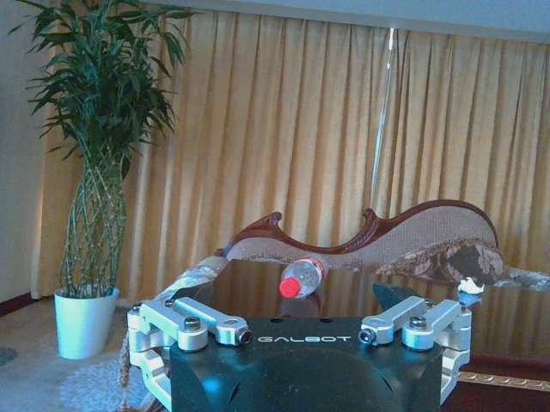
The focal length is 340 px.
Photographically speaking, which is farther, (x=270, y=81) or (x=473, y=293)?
(x=270, y=81)

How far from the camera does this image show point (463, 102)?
258.8 centimetres

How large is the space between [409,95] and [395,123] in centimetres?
24.5

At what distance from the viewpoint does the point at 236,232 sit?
8.382 feet

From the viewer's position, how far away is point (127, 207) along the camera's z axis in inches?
99.96

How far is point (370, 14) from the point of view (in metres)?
2.334

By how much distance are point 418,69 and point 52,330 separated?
314.0 centimetres

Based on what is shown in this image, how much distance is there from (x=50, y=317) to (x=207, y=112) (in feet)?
5.923

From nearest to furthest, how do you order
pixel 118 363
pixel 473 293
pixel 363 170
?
pixel 473 293 < pixel 118 363 < pixel 363 170

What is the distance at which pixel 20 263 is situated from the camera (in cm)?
241.3

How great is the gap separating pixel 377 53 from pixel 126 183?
213.0cm

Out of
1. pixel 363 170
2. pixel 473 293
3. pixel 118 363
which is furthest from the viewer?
pixel 363 170

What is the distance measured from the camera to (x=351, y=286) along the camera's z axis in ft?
2.318

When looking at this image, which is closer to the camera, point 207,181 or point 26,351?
point 26,351

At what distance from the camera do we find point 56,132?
251.2 centimetres

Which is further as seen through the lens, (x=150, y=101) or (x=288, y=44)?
(x=288, y=44)

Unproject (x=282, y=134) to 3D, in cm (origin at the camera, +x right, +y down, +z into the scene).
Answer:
(4.3, -57.9, 256.2)

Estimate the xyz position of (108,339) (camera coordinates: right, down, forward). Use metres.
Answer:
(-1.041, 0.800, 2.084)

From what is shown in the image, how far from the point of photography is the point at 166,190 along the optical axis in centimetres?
254.7

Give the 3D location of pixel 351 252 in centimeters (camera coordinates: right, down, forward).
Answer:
(45.0, 25.4, 204.7)

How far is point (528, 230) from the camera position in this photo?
2.576m

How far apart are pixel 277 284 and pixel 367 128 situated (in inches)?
84.11

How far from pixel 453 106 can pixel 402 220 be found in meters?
1.174
